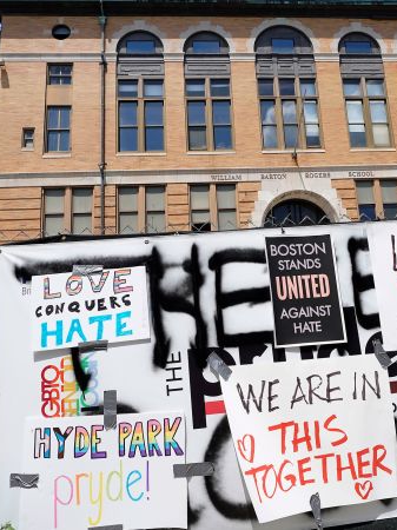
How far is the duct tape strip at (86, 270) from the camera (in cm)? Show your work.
Edge pixels: (72, 270), (104, 270)
Actual span ≈ 22.6 cm
Apparent span = 104 - 72 = 32 px
Focal length ≈ 490 px
Depth = focal length · actual span / apparent span = 490 · 22.6 / 32 = 346.1 cm
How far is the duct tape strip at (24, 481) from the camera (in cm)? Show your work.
Edge pixels: (9, 480), (39, 481)
Actual span ≈ 19.1 cm
Apparent span = √((39 - 9)² + (481 - 480)²) = 30 px
Depth = focal length · actual span / apparent span = 490 · 19.1 / 30 = 312.0 cm
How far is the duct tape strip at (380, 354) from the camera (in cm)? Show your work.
Edge pixels: (373, 341), (389, 367)
Actual span ≈ 20.6 cm
Apparent span = √((389 - 373)² + (367 - 341)²) = 31 px
Depth = focal length · actual span / apparent span = 490 · 20.6 / 31 = 325.6 cm
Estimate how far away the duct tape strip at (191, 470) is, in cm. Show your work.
Edge pixels: (173, 472), (214, 468)
Actual span ≈ 26.7 cm
Apparent span = √((214 - 173)² + (472 - 468)²) = 41 px
Depth = focal length · actual span / apparent span = 490 · 26.7 / 41 = 319.1 cm
